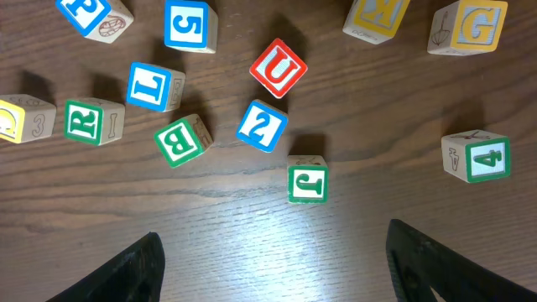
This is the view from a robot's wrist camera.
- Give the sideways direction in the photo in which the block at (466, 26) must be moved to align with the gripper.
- Left
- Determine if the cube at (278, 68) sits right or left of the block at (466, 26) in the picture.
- Left
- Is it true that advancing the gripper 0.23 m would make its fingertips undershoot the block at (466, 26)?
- Nope
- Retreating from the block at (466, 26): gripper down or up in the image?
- Down
